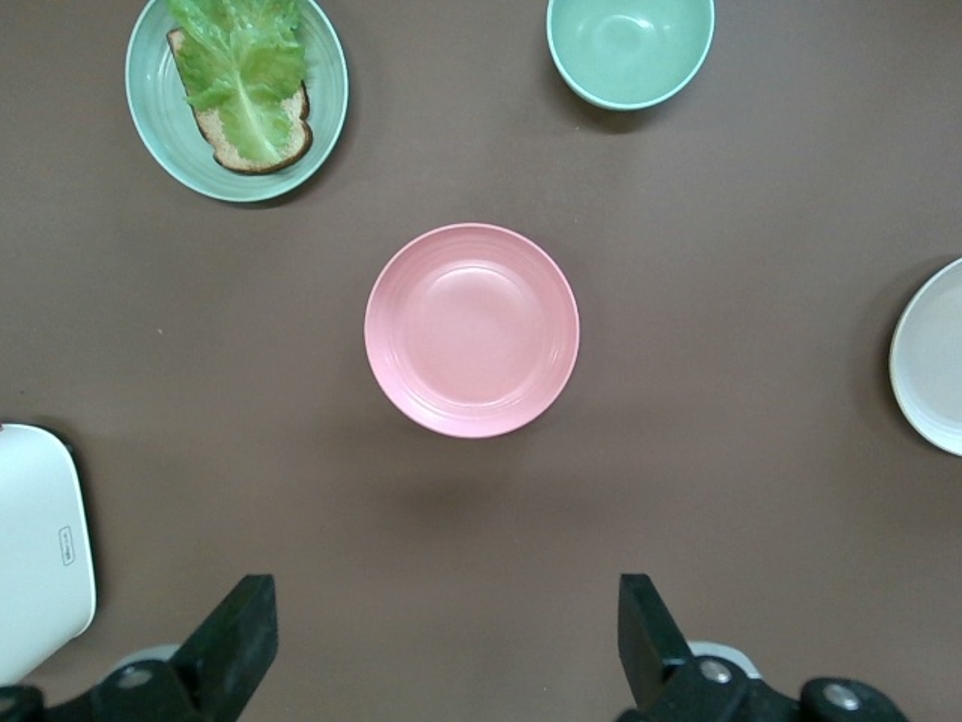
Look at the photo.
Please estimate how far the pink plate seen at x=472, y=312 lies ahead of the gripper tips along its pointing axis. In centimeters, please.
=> Approx. 40.2cm.
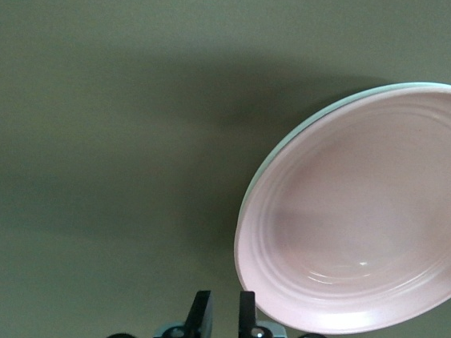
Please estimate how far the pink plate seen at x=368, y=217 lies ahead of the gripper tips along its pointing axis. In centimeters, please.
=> Approx. 7.0cm.
